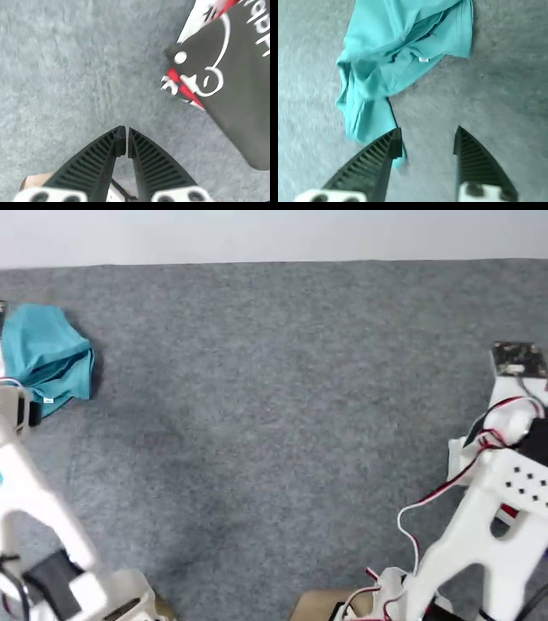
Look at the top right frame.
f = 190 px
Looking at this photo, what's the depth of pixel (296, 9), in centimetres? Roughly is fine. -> 23 cm
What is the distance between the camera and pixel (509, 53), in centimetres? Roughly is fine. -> 19 cm
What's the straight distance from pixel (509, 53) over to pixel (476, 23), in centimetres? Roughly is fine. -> 5 cm
